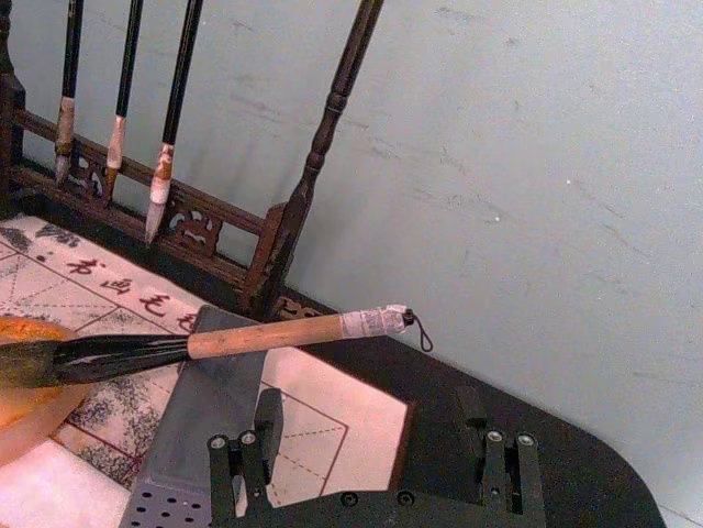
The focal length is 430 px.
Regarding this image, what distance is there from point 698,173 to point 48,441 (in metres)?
0.472

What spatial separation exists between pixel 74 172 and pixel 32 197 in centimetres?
11.4

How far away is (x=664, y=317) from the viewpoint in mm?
375

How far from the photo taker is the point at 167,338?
9.13 inches

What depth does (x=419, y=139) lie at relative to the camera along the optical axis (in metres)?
0.378

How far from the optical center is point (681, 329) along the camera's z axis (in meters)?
0.375

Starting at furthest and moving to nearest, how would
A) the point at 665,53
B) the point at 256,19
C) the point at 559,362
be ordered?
the point at 559,362 → the point at 256,19 → the point at 665,53

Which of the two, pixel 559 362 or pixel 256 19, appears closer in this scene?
pixel 256 19

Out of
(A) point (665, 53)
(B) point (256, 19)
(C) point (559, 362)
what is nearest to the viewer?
(A) point (665, 53)

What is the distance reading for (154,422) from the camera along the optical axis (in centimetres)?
26.3

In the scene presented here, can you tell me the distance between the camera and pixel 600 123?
336mm

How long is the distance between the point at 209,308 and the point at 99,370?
71 mm

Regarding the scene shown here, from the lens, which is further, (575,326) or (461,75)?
(575,326)

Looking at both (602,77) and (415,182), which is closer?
(602,77)

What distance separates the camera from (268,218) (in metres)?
0.308

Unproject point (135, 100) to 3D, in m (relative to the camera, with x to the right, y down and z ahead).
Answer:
(-0.220, -0.169, 0.442)

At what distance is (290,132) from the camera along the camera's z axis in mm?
408

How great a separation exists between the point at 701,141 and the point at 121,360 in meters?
0.422

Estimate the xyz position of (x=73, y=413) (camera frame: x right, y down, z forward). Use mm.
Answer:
(-162, 87, 251)

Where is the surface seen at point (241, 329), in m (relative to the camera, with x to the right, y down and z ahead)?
(-0.056, 0.034, 0.224)

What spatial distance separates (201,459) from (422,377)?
25.5cm

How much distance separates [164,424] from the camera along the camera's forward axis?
195 millimetres

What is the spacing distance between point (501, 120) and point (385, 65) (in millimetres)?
108
